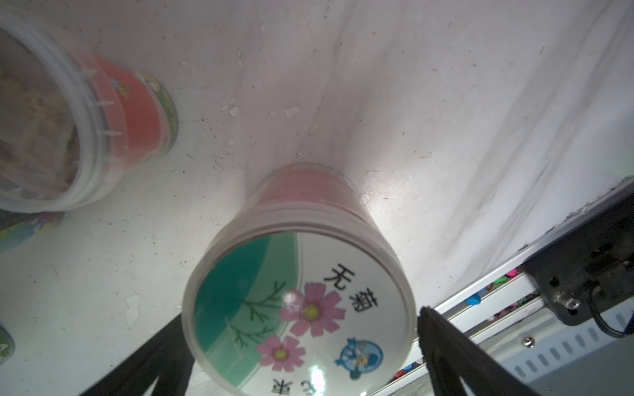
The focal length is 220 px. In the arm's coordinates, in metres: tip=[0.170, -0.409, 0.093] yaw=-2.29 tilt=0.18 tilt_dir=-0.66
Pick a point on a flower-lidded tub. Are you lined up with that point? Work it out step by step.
Flower-lidded tub: pixel (300, 310)
Spot straight below the gripper: (312, 321)
Offset right in the image: about -0.004 m
Offset up in the image: about 0.019 m
Image right, in the arm's axes = (cos(yaw), sin(yaw)) = (cos(-2.29), sin(-2.29)) = (-0.659, -0.752)
Image up, in the arm's axes = (-sin(yaw), cos(yaw)) = (0.752, -0.659)
Move = offset right * image right + offset up * image up = -0.004 * (-0.659, -0.752) + 0.019 * (0.752, -0.659) = (0.017, -0.010) m
Target = tip + move = (0.170, -0.409) + (0.017, -0.010) = (0.187, -0.419) m
Length of the move = sqrt(0.017^2 + (-0.010)^2) = 0.01972 m
Lined up (within 0.02 m)? 0.01972 < 0.02, so yes
